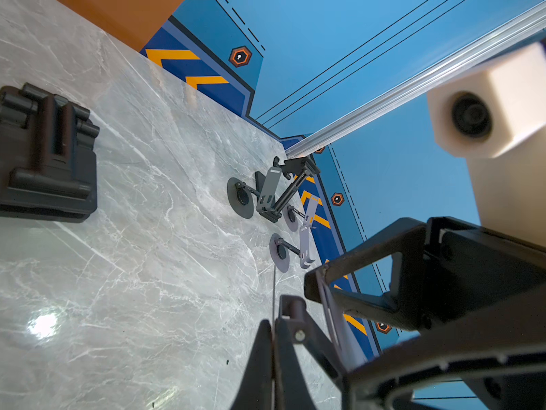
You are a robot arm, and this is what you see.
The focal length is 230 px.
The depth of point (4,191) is 16.9 cm.
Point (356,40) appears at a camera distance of 49.5 cm.
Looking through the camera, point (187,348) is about 27.3 cm away.
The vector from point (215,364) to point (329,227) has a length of 59.3 cm.
